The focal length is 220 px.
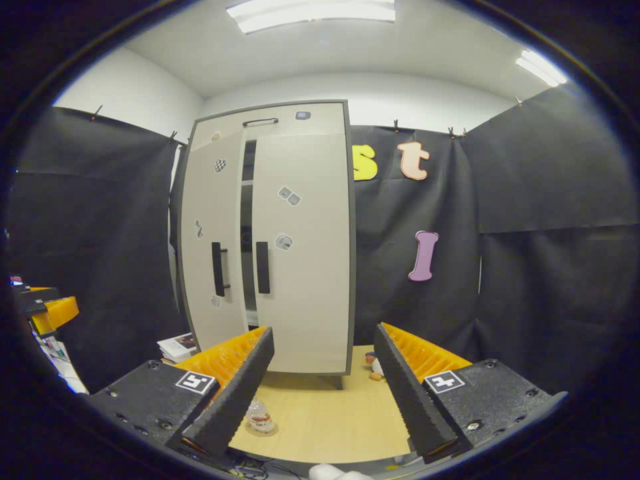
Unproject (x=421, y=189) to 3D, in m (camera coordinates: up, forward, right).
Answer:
(0.318, 1.054, 0.562)

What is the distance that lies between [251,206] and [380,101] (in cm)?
126.4

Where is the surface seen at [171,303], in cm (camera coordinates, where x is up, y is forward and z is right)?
(-42.1, 97.7, -88.0)

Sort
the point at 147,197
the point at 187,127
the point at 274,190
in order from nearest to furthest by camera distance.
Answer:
the point at 274,190 → the point at 147,197 → the point at 187,127

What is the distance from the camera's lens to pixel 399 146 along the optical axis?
106.2cm

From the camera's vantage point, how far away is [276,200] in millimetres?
508

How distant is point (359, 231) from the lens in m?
1.09

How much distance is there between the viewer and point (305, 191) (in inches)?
20.25

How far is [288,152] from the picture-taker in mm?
509

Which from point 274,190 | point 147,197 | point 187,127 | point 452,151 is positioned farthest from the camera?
point 187,127

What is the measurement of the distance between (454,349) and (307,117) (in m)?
1.59

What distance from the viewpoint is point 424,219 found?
3.434 feet

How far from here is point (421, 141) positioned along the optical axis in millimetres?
1043

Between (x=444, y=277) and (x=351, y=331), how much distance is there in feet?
2.57

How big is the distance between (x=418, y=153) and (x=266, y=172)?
3.169 feet

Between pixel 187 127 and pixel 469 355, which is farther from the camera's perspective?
pixel 187 127

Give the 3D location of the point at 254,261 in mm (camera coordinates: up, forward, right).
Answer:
(-58, 502, -161)

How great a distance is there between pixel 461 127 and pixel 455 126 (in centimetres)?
5.1

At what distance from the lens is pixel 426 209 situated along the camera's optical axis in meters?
1.04

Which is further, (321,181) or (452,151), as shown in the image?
(452,151)

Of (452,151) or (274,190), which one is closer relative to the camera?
(274,190)

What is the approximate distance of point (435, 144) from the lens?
102.8cm

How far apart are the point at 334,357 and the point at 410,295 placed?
69.5cm
